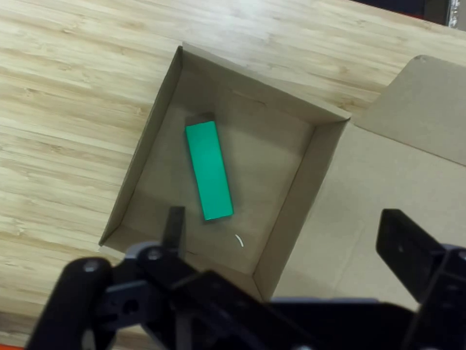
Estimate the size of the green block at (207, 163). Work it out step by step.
True size ≈ 8.9 cm
Opposite edges: (199, 123), (219, 217)
Size in the image = sqrt((219 - 199)^2 + (217 - 123)^2) = 96 px
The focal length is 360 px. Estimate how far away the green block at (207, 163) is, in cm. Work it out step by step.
Distance = focal length * true size / size in the image = 360 * 8.9 / 96 = 33.4 cm
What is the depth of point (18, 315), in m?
0.354
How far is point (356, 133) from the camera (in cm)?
28.1
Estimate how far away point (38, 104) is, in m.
0.333
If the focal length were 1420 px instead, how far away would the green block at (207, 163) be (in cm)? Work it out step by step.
Distance = focal length * true size / size in the image = 1420 * 8.9 / 96 = 131.6 cm
